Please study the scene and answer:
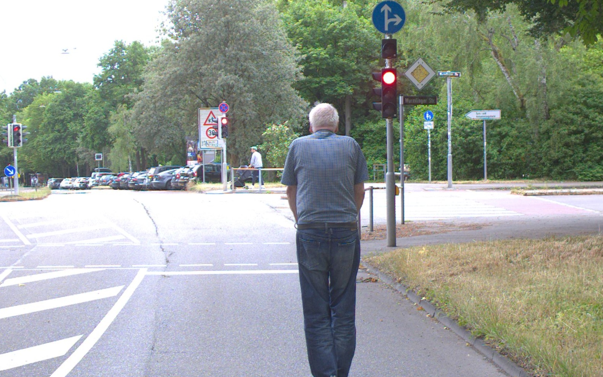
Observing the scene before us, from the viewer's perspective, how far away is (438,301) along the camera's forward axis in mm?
14029

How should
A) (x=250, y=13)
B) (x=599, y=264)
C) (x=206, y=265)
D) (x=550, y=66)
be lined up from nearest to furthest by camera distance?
(x=599, y=264) < (x=206, y=265) < (x=550, y=66) < (x=250, y=13)

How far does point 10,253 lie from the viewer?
2324cm

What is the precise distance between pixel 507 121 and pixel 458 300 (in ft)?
141

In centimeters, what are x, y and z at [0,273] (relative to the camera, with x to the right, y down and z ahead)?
(-433, 122, 1905)

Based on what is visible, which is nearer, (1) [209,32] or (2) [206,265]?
(2) [206,265]

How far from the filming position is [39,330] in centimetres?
1246

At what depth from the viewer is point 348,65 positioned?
72.1 meters

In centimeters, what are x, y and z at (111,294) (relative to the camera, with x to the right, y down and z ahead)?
(-226, 126, 1576)

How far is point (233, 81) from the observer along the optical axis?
60875 millimetres

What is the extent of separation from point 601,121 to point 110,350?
44.0 metres

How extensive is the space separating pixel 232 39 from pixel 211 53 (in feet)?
10.9

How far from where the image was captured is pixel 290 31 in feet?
217

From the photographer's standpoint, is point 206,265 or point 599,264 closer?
point 599,264

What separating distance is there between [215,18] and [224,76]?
9.18ft

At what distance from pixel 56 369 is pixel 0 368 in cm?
41

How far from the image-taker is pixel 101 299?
1532cm

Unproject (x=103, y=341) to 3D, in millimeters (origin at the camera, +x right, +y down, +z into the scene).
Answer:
(-1751, 1343, 11679)

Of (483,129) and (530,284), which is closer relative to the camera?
(530,284)

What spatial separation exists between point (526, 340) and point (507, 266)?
5.36m

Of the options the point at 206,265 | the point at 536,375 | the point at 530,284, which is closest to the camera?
the point at 536,375

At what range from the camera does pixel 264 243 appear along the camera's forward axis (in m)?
24.9

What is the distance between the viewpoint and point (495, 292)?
13.1 meters
